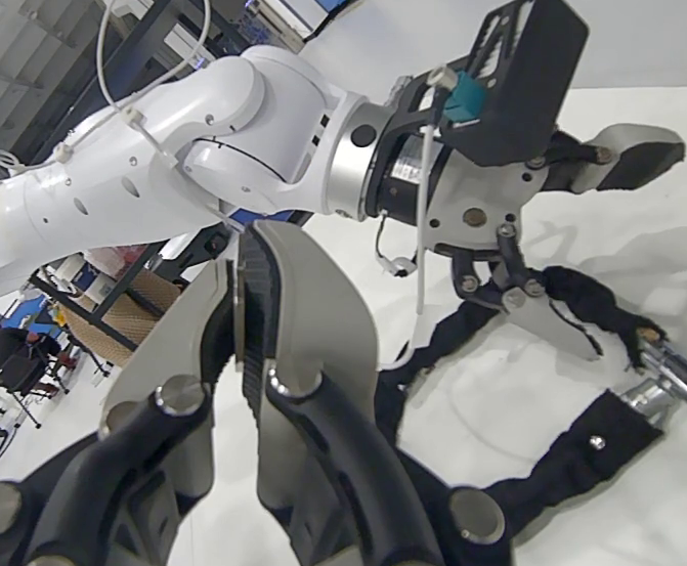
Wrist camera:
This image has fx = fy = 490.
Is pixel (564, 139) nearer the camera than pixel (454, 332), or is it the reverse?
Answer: Looks like pixel (564, 139).
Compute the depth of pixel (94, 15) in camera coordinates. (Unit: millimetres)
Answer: The depth is 6356mm.
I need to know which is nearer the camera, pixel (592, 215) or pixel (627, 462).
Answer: Pixel (627, 462) is the nearer one.
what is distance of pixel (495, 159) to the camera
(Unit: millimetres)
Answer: It's 217mm away.
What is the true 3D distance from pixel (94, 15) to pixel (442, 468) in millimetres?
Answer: Best guess: 8107mm.
